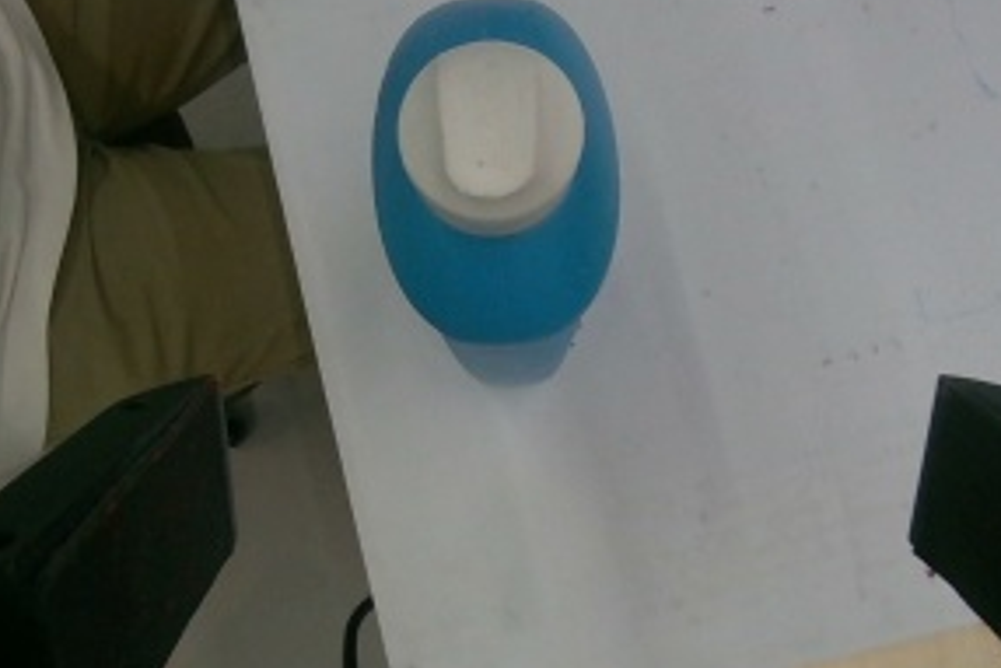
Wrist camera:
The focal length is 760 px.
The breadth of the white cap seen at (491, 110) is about 3 cm.
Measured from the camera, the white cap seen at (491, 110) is 12 cm away.
